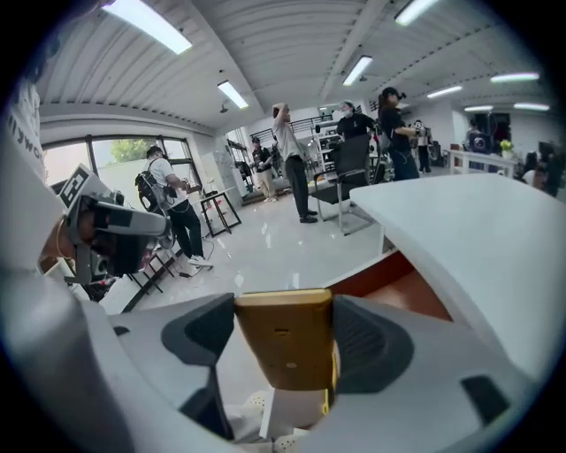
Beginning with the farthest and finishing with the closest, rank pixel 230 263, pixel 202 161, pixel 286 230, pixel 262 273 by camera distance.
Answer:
1. pixel 202 161
2. pixel 286 230
3. pixel 230 263
4. pixel 262 273

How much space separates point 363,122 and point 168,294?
3.296 meters

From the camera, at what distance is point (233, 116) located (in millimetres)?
3172

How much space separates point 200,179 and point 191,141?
109.6 centimetres

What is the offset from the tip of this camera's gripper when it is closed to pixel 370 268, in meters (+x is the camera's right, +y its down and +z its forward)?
(0.196, 0.033, 0.149)

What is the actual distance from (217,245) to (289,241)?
4.096 feet

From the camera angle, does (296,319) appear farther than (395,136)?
No

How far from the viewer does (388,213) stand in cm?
12.7

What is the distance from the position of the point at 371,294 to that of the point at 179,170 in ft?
13.206

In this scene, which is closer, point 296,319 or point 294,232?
point 296,319

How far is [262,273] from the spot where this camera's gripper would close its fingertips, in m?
1.163

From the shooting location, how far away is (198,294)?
1140 mm

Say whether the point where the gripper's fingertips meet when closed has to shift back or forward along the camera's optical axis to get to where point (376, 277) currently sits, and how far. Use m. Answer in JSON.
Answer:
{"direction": "forward", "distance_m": 0.159}

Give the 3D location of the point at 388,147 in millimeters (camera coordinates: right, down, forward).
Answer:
(1211, -950, 1175)

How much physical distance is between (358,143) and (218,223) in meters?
2.949

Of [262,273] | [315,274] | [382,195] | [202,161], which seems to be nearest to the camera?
[382,195]

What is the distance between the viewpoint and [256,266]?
131.2cm

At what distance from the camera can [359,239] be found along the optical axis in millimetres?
1231

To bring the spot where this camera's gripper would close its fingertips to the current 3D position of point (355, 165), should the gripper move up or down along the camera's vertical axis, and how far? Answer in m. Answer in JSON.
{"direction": "up", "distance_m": 0.698}

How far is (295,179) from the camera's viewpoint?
1.551 meters

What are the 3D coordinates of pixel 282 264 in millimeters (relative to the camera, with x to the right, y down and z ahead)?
(-16, 337, 1229)

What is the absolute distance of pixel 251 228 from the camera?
7.409ft

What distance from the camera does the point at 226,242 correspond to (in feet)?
6.614

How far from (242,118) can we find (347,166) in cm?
408.6

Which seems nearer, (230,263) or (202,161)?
(230,263)

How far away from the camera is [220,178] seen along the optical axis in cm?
328.9

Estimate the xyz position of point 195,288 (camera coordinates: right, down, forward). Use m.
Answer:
(-0.949, 0.643, 1.217)
